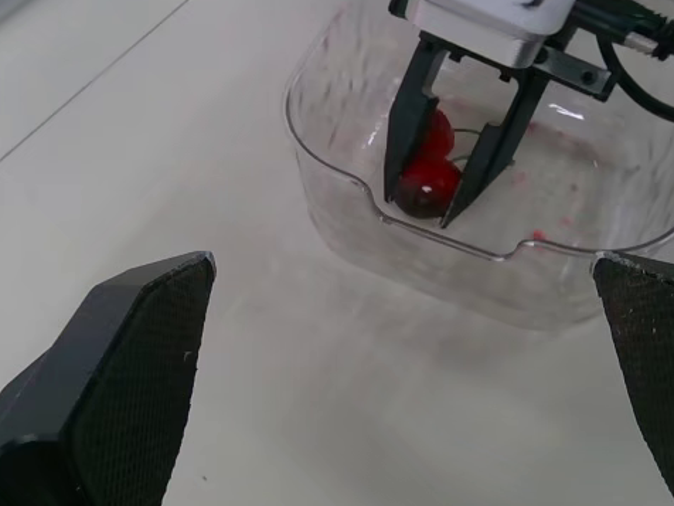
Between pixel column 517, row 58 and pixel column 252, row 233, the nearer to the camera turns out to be pixel column 517, row 58.
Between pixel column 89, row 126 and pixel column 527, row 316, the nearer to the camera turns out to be pixel column 527, row 316.
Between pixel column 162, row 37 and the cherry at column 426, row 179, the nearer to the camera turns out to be the cherry at column 426, row 179.
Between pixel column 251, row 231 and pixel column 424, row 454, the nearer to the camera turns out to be pixel column 424, row 454.
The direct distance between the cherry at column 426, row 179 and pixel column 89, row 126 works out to 197 mm.
